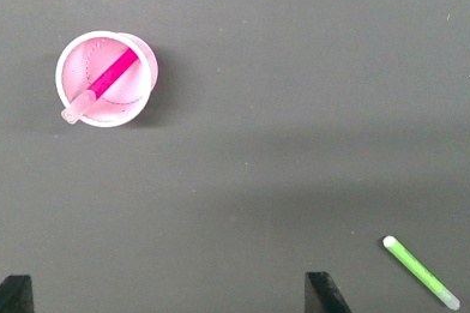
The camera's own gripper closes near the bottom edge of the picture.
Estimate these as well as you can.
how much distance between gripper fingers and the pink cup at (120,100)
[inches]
My estimate: 15.3 inches.
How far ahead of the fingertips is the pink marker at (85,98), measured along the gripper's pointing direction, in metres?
Estimated 0.285 metres.
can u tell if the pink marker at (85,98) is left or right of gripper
The answer is left.
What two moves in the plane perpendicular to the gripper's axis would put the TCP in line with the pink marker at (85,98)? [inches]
Move 3.9 inches to the left and 2.6 inches up.
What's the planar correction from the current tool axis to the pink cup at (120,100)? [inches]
To line the gripper up with the pink cup at (120,100) in its own frame, it should move 3.2 inches to the left and 2.5 inches up.
